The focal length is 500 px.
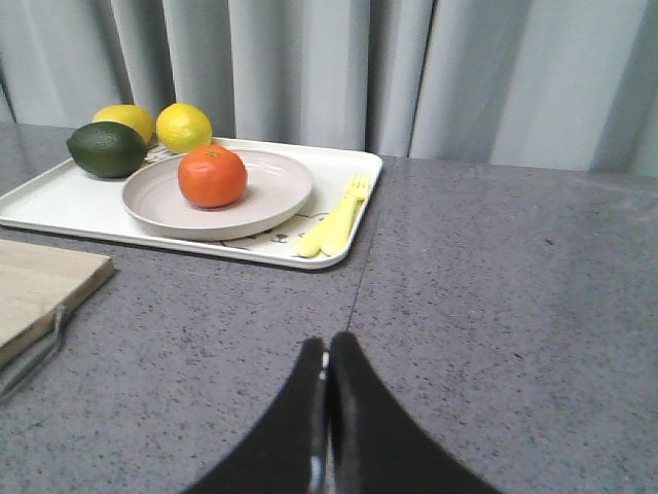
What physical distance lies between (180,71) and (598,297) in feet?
1.92

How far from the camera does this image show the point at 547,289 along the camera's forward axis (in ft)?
1.40

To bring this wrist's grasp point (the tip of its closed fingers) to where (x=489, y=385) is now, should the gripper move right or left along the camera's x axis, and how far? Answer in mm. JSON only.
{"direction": "right", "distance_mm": 105}

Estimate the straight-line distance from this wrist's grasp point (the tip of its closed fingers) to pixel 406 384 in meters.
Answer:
0.23

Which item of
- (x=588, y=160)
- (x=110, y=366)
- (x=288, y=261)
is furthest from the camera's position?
(x=588, y=160)

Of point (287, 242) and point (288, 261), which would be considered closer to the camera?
point (288, 261)

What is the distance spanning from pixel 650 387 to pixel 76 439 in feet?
1.18

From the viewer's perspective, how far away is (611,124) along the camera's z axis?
616 millimetres

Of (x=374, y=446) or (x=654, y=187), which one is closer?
(x=374, y=446)

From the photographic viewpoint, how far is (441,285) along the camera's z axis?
432 millimetres

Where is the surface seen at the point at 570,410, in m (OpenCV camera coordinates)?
(0.152, 0.109, 0.319)

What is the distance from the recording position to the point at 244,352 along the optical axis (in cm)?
35.7

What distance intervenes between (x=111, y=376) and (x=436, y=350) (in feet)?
0.73

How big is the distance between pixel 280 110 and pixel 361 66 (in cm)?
13.9

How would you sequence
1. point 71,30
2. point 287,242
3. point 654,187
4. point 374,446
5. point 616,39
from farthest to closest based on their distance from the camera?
point 71,30, point 654,187, point 616,39, point 287,242, point 374,446

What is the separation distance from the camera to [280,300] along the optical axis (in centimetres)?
41.1

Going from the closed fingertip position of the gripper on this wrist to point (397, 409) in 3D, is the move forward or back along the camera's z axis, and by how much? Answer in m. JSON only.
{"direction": "back", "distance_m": 0.035}

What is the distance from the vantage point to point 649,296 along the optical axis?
420mm

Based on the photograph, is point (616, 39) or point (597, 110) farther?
point (597, 110)

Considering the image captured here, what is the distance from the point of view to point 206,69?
71.8 centimetres

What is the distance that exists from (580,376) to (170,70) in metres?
0.66

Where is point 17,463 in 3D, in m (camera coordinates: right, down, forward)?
(-0.170, 0.126, 0.281)

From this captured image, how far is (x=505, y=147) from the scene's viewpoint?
2.222 ft

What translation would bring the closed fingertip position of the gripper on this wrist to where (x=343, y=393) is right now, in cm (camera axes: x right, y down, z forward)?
(0.0, -0.5, -2.9)

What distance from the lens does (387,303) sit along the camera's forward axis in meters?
0.41

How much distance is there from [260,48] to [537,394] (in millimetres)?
526

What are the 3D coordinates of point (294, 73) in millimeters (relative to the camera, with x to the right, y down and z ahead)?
(-42, -217, 683)
